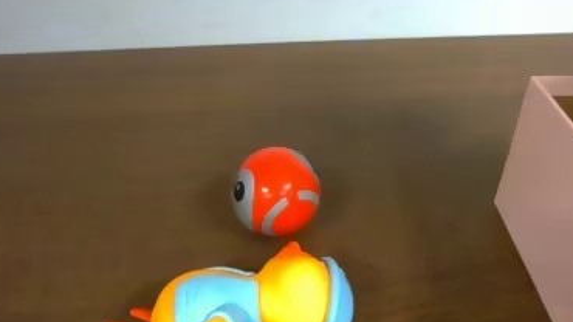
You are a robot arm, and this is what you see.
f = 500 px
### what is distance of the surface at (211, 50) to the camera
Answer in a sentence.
The surface at (211, 50) has a depth from the camera of 60.9 centimeters.

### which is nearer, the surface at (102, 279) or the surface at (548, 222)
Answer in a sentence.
From the camera's viewpoint, the closer of the surface at (102, 279) and the surface at (548, 222) is the surface at (548, 222).

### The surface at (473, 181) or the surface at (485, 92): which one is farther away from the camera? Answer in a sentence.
In terms of distance to the camera, between the surface at (473, 181) and the surface at (485, 92) the larger belongs to the surface at (485, 92).

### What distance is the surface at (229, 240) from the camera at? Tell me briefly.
The surface at (229, 240) sits 34.4 centimeters from the camera.

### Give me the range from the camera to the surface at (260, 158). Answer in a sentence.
The estimated depth of the surface at (260, 158) from the camera is 32.3 centimeters.

